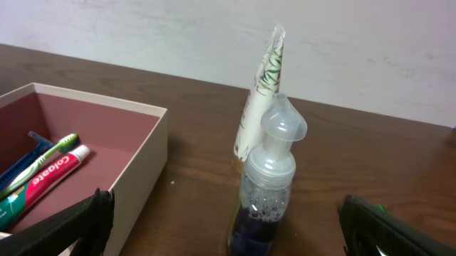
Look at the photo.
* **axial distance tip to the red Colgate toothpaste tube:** 123 millimetres.
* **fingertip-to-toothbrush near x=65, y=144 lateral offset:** Left: 217 millimetres.
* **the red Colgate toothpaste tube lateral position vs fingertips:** Left: 214 millimetres.
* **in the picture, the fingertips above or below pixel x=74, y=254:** Above.
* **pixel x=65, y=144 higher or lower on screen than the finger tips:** Higher.
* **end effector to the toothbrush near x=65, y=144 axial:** 197 millimetres.
